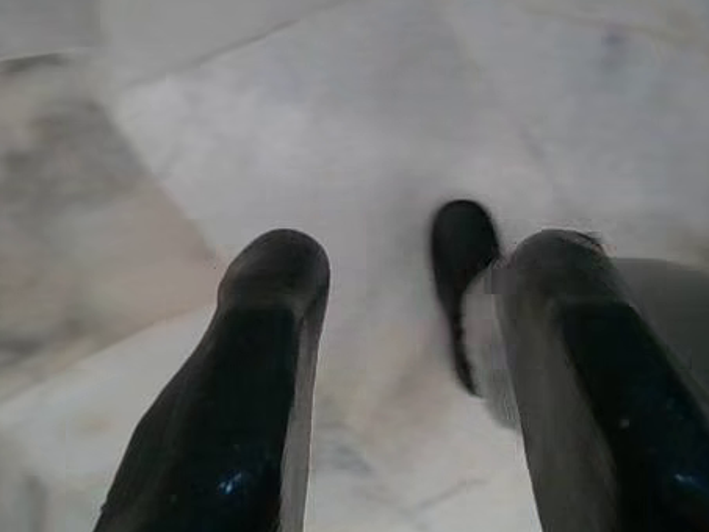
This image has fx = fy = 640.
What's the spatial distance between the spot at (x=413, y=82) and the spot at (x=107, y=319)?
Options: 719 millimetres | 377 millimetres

377 millimetres

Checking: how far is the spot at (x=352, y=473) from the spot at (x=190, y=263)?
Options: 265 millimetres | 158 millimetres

265 millimetres

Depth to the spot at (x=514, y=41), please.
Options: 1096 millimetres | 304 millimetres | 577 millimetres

577 millimetres

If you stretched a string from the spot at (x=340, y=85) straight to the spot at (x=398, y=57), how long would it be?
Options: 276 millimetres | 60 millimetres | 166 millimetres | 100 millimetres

60 millimetres

